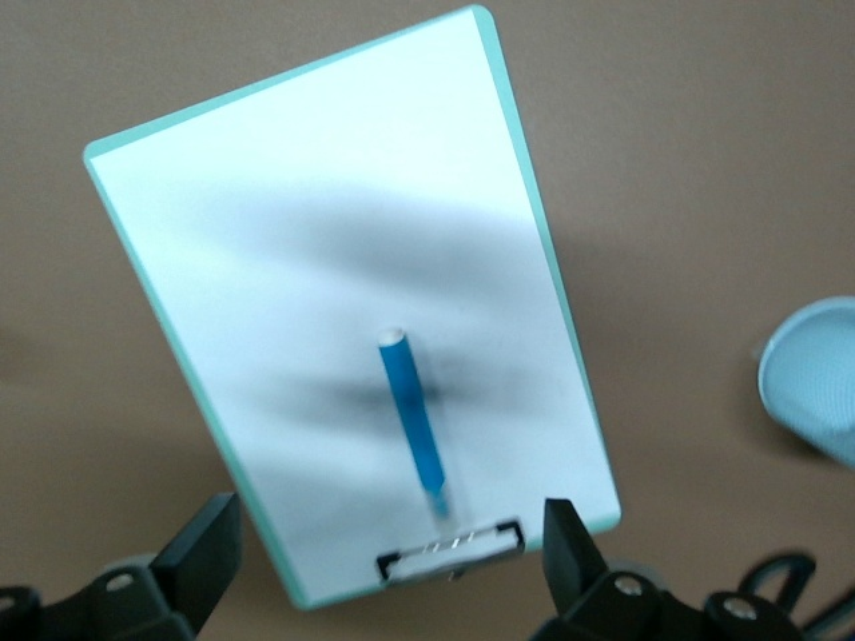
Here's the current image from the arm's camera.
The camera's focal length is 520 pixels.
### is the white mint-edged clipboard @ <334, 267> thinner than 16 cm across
No.

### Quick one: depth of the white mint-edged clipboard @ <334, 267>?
Its depth is about 11.2 in.

